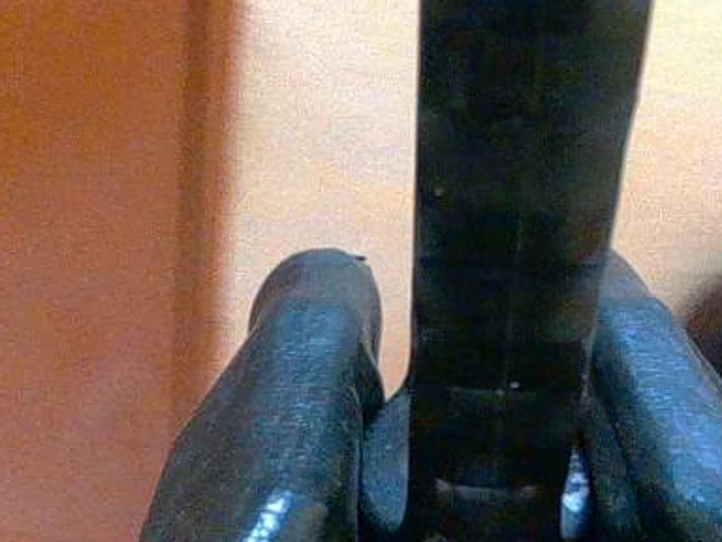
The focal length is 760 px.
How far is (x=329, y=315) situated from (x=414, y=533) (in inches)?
0.83

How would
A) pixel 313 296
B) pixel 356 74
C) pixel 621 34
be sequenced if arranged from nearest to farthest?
pixel 621 34
pixel 313 296
pixel 356 74

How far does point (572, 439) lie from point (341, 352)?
0.070ft

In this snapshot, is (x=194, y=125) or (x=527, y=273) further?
(x=194, y=125)

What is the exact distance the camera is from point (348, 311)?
7.4 centimetres

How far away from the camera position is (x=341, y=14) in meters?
0.58

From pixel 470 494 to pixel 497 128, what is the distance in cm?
3.0

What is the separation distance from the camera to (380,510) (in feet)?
0.22

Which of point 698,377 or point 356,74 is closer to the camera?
point 698,377

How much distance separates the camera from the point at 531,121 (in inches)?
2.09

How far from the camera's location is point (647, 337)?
0.228 ft

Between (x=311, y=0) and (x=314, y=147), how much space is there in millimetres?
124

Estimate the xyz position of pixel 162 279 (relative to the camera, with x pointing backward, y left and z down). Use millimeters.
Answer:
(-740, 192, 7)

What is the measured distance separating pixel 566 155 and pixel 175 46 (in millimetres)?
611

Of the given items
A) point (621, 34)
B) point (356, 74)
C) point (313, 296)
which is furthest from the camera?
point (356, 74)

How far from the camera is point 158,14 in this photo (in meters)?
0.60

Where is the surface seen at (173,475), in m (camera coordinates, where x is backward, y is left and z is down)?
(-0.062, 0.015, 0.016)

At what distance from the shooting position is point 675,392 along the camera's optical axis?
6.4 centimetres

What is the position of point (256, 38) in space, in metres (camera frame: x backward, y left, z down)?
(-0.603, 0.084, -0.190)

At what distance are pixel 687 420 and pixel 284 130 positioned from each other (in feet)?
1.98

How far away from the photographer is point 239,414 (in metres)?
0.06

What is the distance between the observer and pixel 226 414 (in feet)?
0.21

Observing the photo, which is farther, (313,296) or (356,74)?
(356,74)
